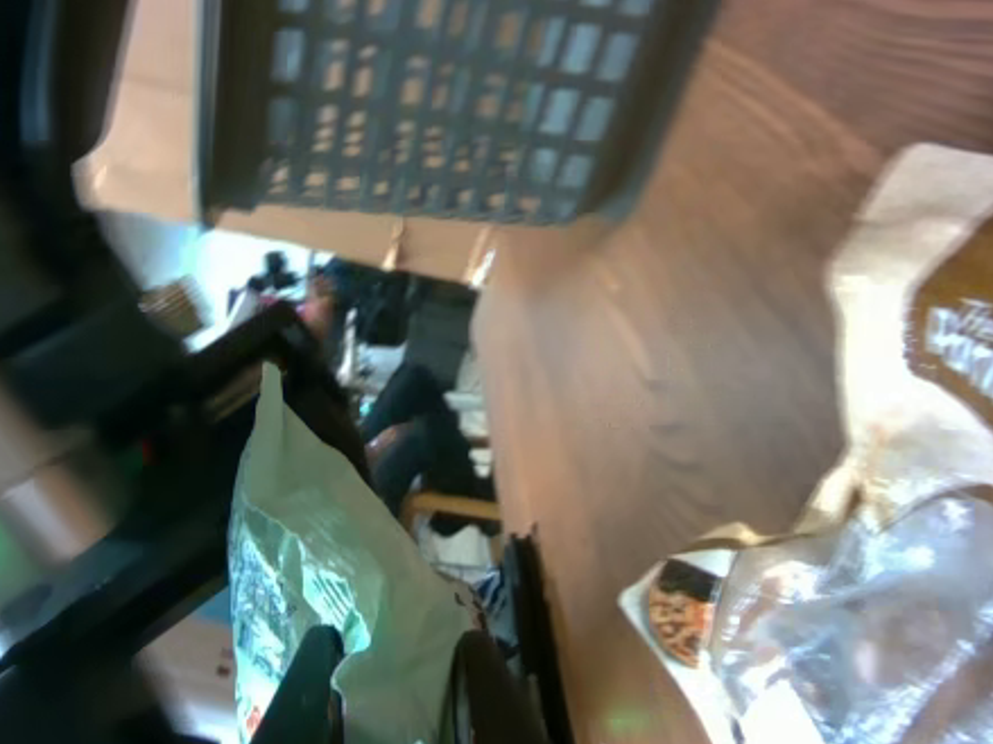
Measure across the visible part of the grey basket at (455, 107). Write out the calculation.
True span: about 28.0 cm
Edges: (202, 109), (672, 109)
Apparent span = 672 - 202 = 470 px
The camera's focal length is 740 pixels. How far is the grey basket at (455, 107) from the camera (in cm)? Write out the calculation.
Distance = focal length * true span / apparent span = 740 * 28.0 / 470 = 44.1 cm
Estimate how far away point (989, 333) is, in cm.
18.1
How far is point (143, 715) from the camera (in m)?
0.140
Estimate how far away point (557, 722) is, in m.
0.478
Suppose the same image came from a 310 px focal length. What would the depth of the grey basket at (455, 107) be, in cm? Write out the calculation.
Distance = focal length * true span / apparent span = 310 * 28.0 / 470 = 18.5 cm
